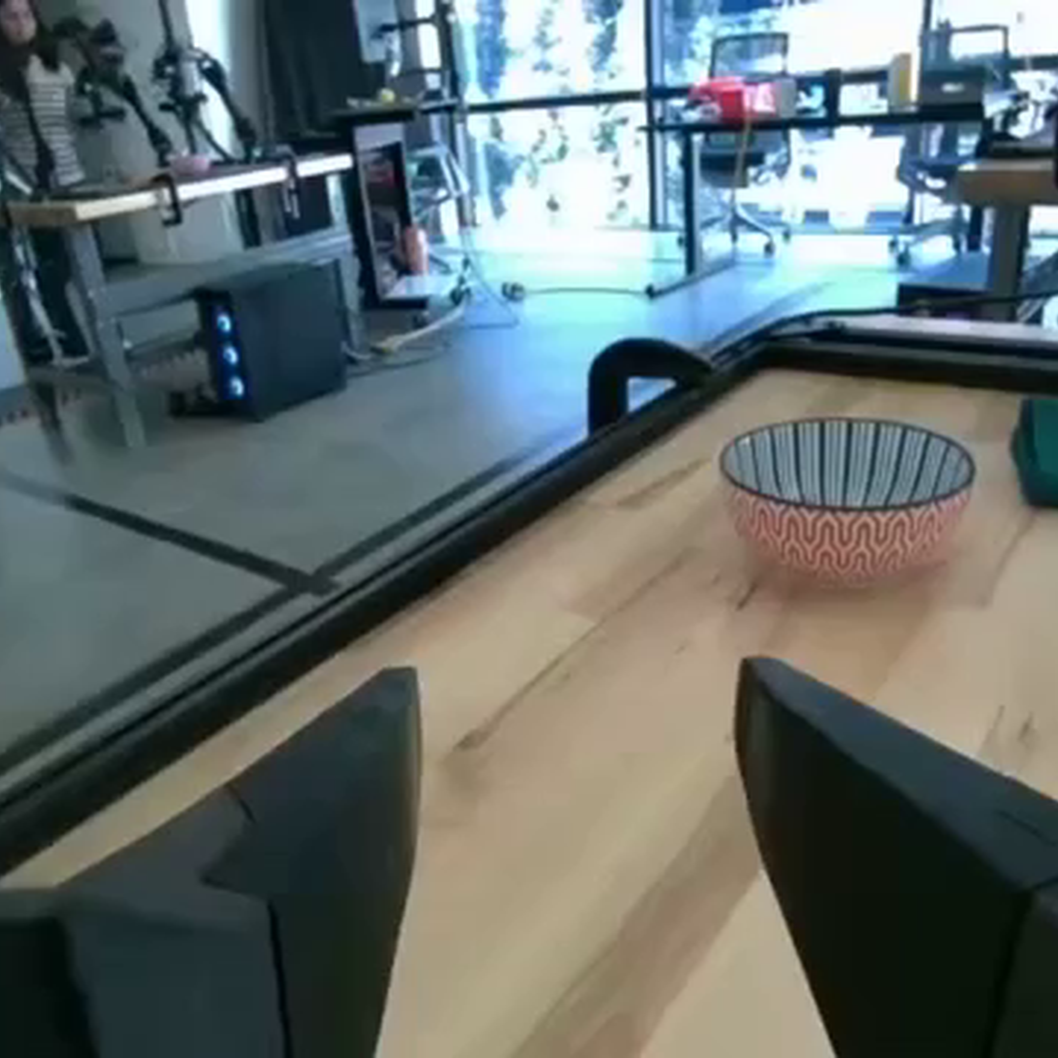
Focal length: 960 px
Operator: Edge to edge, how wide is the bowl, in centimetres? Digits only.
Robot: 10.9
